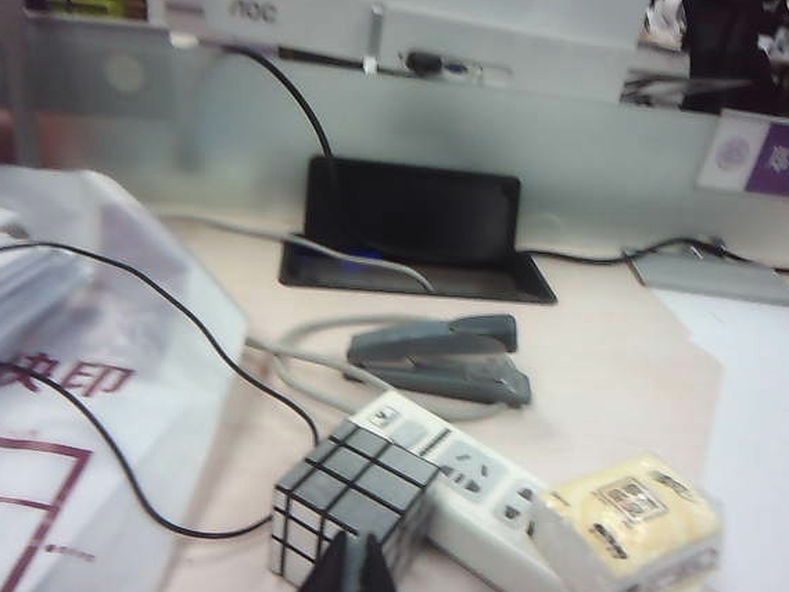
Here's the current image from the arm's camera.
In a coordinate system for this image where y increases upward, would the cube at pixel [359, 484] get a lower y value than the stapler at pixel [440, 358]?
Yes
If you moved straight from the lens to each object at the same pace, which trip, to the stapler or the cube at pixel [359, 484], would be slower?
The stapler
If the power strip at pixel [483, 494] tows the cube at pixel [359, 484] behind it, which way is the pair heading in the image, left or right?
Right
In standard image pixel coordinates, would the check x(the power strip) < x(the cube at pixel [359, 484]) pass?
No
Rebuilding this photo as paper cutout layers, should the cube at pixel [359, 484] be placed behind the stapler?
No
